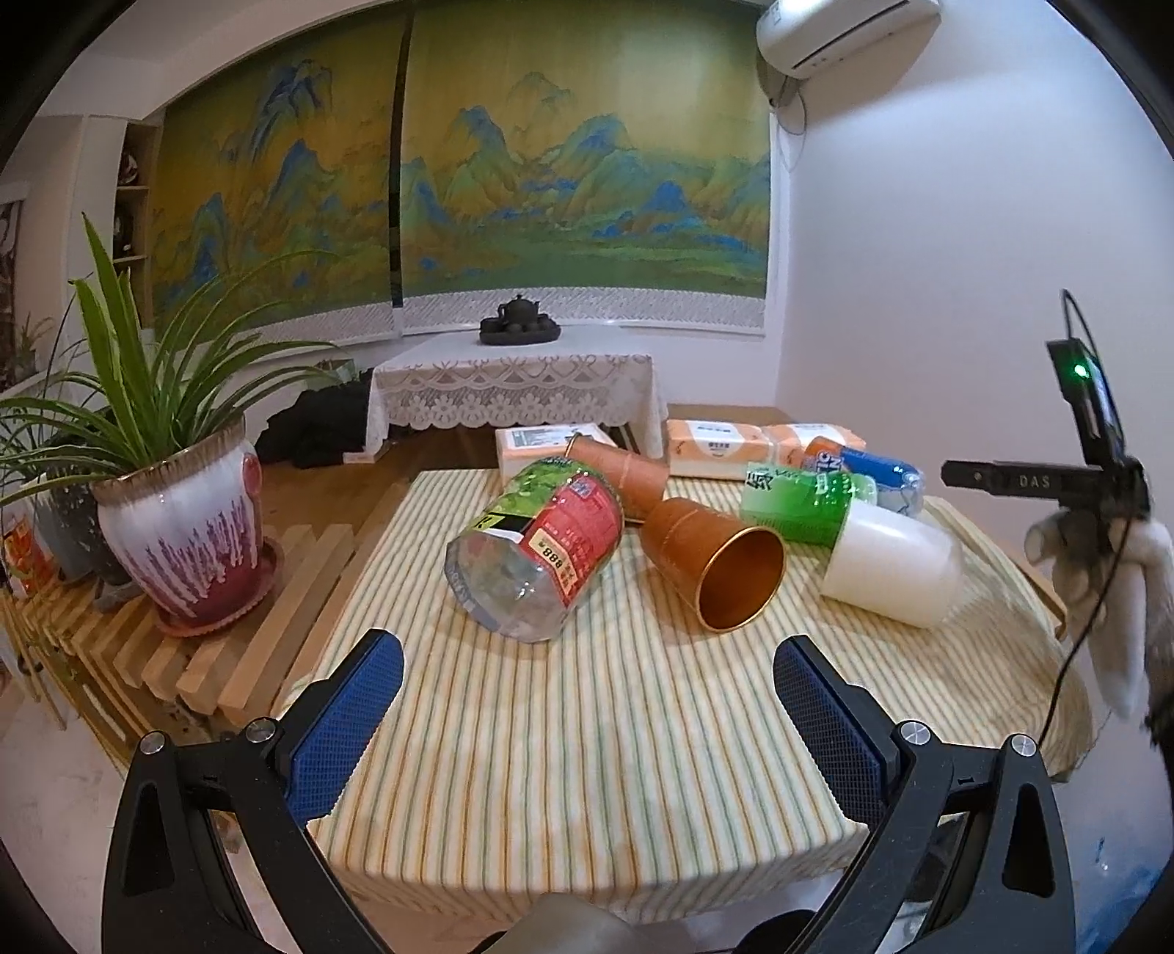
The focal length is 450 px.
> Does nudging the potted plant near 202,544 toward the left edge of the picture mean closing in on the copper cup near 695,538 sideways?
no
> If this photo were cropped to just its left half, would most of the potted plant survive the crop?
yes
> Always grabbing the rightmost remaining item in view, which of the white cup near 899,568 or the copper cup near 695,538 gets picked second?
the copper cup
